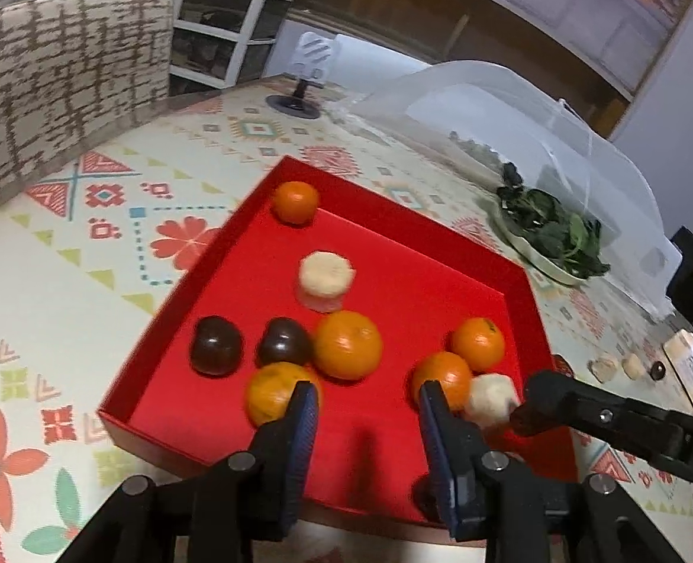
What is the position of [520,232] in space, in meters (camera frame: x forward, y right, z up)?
(0.399, 0.208, 0.061)

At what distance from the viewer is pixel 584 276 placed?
0.407m

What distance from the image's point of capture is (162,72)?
1.713ft

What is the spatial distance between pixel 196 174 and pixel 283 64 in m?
1.436

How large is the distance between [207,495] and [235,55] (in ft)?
4.765

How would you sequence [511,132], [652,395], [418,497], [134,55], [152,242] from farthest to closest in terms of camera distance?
[511,132] > [134,55] > [652,395] > [152,242] > [418,497]

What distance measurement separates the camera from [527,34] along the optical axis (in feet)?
3.706

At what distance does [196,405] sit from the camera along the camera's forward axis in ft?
0.487

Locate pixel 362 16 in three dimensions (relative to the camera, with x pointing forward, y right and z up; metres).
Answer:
(1.307, 0.050, 1.185)

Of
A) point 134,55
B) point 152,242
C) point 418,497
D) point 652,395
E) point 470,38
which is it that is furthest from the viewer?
point 470,38

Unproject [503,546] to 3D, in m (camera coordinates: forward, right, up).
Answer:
(0.048, 0.028, -0.048)

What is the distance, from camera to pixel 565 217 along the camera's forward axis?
40.5cm

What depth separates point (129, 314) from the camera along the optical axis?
0.551 ft

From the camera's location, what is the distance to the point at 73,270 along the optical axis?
16.9 cm

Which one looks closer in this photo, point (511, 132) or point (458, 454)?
point (458, 454)

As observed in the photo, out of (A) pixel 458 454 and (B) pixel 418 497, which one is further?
(B) pixel 418 497

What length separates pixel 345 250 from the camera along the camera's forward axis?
0.891 ft

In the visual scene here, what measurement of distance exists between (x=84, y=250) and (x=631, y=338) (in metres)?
0.635

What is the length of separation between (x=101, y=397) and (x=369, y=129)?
467mm

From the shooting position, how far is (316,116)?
1.556ft

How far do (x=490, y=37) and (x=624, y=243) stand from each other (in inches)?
46.68

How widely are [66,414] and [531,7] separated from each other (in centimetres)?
164.3

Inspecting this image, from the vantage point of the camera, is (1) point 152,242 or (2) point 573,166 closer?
(1) point 152,242
